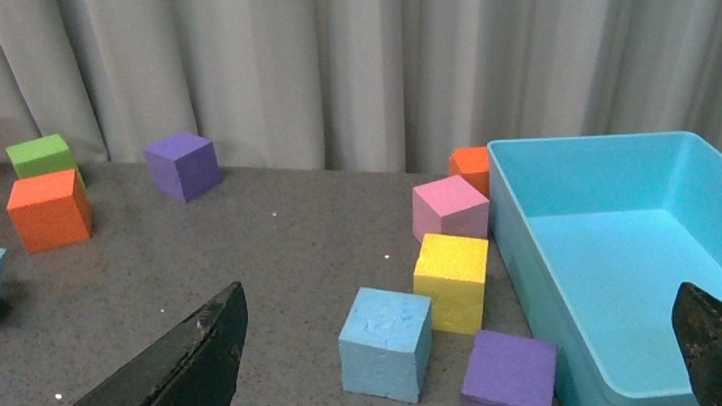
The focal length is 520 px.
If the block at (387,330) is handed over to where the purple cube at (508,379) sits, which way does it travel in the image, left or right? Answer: right
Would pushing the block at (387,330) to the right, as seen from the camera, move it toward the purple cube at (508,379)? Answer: yes
